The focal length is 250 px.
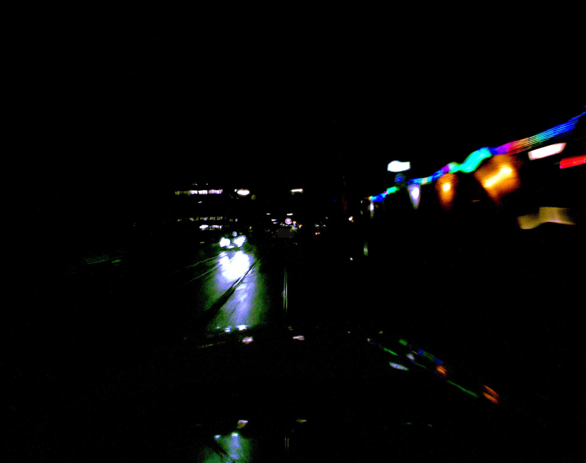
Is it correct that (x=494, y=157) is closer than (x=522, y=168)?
No

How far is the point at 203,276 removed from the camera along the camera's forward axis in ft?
27.5

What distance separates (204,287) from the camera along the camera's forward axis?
6.68 metres

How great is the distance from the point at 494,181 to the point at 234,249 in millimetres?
17835

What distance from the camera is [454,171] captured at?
15.6 meters

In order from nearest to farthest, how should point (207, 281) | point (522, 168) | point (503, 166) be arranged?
1. point (207, 281)
2. point (522, 168)
3. point (503, 166)

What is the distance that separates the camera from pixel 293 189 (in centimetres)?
3840

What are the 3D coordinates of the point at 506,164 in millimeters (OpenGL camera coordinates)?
(10059, 3134, -12080)

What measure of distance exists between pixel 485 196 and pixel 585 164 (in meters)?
7.20

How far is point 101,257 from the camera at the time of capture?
1090cm

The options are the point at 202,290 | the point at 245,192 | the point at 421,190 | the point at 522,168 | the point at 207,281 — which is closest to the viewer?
the point at 202,290

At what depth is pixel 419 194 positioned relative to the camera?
19614mm

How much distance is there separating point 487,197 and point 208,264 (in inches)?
590

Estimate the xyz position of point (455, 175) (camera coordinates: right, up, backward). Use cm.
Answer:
(992, 338, -1558)

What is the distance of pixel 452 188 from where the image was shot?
52.0ft

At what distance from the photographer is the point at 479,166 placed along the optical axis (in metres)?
13.7

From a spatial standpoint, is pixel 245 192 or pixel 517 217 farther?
pixel 245 192

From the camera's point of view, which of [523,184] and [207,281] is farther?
[523,184]

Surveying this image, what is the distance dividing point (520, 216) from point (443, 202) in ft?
17.6

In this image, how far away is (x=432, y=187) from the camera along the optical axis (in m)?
18.1

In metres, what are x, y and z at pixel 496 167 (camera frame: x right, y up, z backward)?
(10.06, 3.12, -12.64)

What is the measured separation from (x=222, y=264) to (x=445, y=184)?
14.9 m

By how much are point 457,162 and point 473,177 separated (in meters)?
1.32
